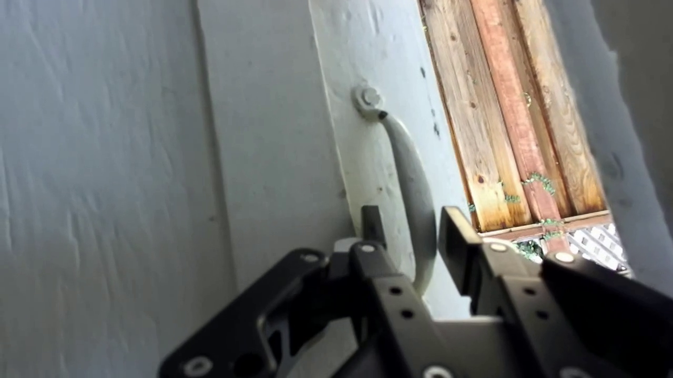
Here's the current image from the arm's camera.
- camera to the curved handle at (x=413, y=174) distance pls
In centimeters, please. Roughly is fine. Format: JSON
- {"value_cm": 17}
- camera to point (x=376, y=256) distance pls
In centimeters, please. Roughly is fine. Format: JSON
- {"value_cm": 12}
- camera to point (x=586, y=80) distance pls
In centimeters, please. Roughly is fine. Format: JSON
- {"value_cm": 13}
